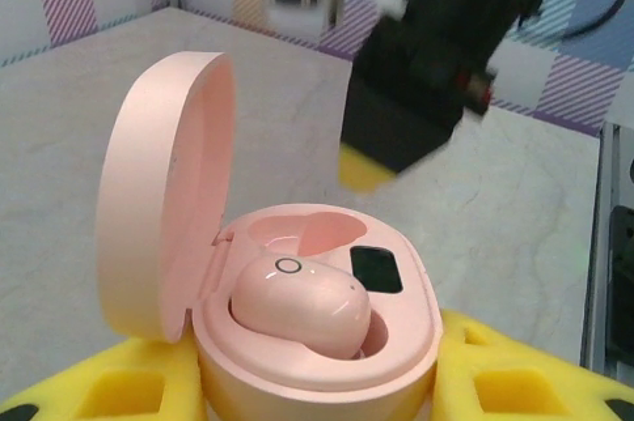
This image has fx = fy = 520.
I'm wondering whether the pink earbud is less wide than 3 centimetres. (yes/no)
yes

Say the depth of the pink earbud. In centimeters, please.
7.1 centimetres

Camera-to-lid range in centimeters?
5.6 centimetres

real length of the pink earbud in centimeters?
2.0 centimetres

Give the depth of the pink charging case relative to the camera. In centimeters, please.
6.3 centimetres

